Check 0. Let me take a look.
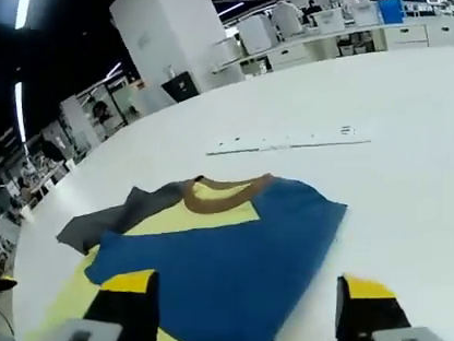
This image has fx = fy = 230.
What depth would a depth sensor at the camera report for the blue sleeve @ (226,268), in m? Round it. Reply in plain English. I'd estimate 0.19 metres.
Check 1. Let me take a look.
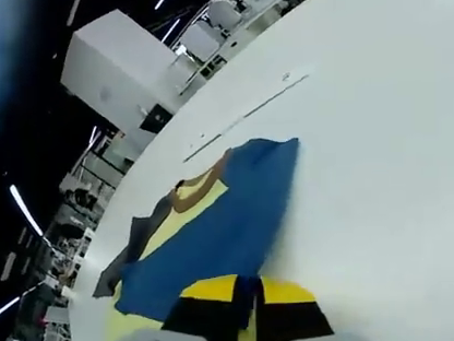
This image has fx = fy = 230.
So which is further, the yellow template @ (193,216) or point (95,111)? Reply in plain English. That's point (95,111).
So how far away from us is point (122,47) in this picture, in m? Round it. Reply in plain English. It's roughly 2.52 metres from the lens.
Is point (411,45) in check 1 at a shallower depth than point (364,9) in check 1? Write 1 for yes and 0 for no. 1
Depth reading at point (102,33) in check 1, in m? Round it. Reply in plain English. Estimated at 2.37 metres.
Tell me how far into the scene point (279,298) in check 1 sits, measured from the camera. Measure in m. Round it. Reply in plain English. Around 0.08 metres.
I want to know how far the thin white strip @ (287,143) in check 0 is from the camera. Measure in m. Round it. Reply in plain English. It's about 0.34 metres away.
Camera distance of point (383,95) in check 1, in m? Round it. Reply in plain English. About 0.14 metres from the camera.
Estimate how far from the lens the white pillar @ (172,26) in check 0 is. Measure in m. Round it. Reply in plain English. That's 2.33 metres.
